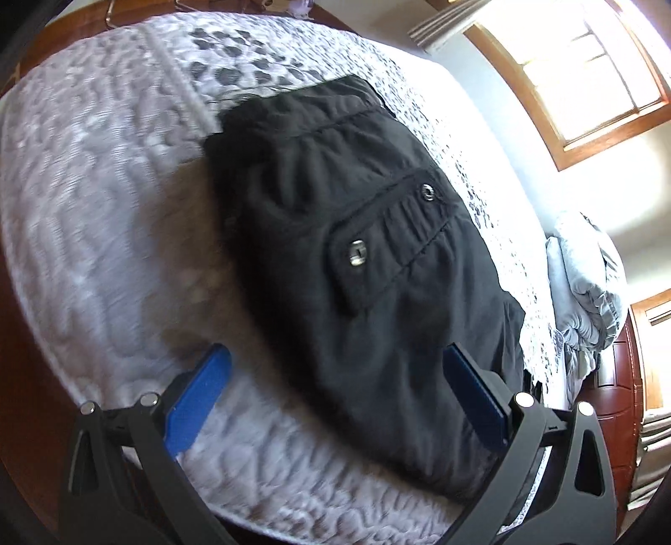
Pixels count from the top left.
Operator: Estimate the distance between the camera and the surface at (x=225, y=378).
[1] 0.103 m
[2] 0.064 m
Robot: 1
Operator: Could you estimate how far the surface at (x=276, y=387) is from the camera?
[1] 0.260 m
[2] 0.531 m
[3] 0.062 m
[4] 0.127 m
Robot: 4
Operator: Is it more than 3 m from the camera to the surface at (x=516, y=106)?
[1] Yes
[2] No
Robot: 2
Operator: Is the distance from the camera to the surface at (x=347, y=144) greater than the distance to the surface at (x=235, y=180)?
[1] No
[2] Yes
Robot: 2
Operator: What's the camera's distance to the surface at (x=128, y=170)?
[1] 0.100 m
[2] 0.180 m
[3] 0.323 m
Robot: 1
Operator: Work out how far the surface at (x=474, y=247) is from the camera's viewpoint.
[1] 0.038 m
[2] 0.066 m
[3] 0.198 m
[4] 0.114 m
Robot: 3
